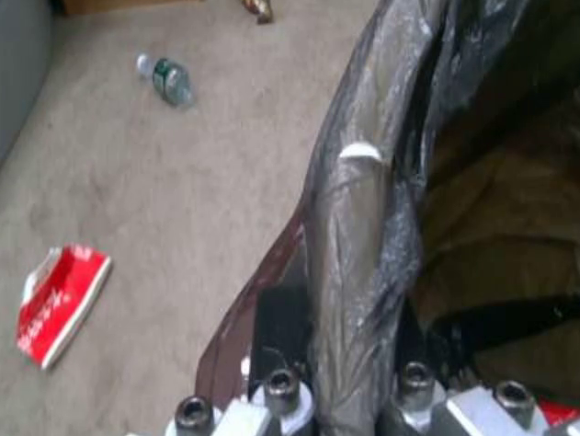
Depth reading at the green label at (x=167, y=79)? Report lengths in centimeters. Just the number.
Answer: 94.6
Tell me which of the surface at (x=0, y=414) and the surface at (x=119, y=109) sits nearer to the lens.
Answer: surface at (x=0, y=414)
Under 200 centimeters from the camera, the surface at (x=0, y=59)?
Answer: yes
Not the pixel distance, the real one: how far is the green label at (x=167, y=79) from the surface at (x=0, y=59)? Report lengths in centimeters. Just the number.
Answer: 33.2
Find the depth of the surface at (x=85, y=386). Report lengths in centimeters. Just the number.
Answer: 60.1
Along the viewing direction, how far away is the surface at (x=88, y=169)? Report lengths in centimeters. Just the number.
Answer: 86.5
